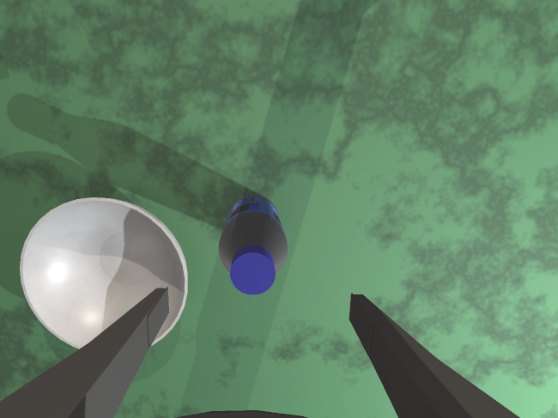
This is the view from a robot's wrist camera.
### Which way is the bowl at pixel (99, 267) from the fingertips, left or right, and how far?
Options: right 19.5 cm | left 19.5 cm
left 19.5 cm

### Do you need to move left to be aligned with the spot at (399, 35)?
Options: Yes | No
No

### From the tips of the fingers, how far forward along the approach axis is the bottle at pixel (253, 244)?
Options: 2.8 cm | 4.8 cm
4.8 cm

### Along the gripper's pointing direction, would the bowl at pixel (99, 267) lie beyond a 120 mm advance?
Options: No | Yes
Yes

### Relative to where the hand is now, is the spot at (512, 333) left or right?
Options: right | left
right

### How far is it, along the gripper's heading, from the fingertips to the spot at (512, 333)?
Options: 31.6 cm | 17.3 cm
17.3 cm

